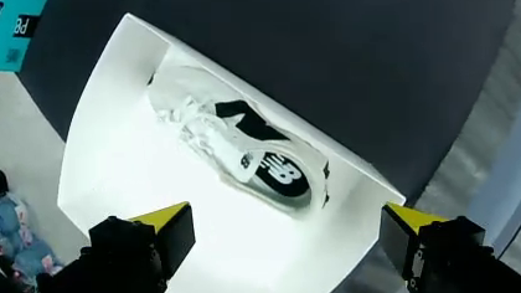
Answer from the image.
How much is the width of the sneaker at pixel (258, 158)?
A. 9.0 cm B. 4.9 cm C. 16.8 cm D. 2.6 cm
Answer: A
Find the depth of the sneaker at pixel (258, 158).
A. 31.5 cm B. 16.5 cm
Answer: A
